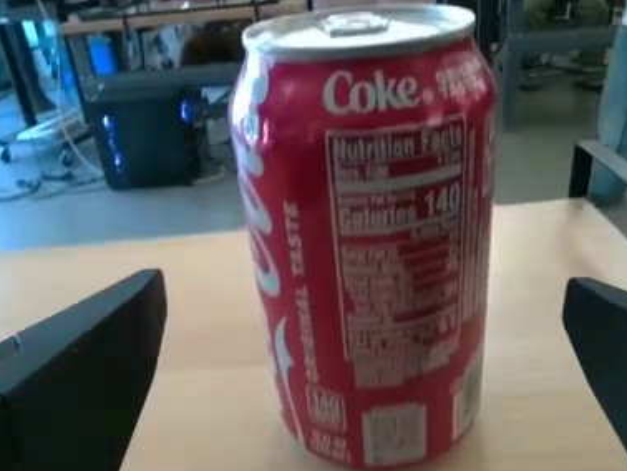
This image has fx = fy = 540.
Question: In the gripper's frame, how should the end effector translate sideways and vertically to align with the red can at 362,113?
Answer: Left: 0.4 cm and up: 3.5 cm.

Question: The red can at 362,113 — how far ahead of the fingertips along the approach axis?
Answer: 0.9 cm.

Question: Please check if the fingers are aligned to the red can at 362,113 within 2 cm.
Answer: No.

